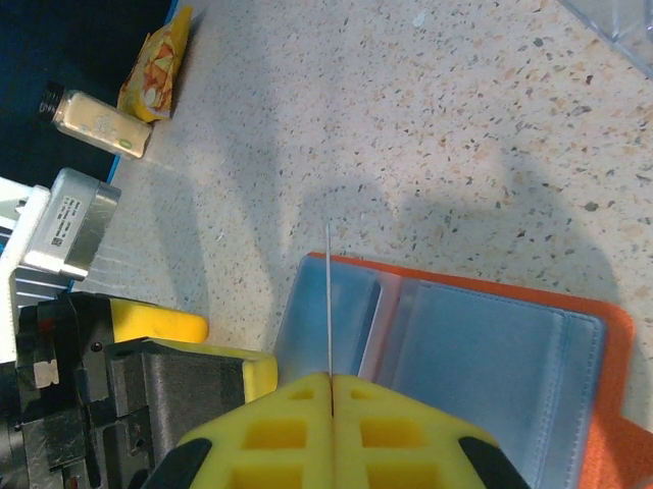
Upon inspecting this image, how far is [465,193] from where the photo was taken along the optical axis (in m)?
0.163

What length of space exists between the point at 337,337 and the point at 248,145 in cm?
18.2

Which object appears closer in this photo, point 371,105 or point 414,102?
point 414,102

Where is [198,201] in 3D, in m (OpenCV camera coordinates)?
(-0.108, -0.040, 0.332)

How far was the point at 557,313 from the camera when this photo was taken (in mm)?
121

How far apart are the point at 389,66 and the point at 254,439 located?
0.661 feet

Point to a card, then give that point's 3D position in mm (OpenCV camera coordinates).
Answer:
(349, 310), at (9, 27, 173)

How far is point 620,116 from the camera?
0.429 ft

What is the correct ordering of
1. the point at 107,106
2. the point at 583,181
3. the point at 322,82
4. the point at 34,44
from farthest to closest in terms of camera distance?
the point at 34,44, the point at 107,106, the point at 322,82, the point at 583,181

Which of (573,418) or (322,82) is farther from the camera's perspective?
(322,82)

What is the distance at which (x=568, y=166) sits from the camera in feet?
0.453

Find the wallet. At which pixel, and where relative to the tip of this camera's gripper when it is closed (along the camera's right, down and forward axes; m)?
(480, 346), offset (0.049, -0.002, 0.039)

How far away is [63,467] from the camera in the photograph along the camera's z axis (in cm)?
13.9

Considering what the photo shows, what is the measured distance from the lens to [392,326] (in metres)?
0.157

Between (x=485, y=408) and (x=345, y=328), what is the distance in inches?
2.56

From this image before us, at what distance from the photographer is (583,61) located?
0.473ft

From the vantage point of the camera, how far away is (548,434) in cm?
11.3

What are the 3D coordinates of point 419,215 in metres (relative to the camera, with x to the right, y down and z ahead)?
(0.040, -0.015, 0.176)

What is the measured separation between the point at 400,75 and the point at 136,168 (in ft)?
1.240
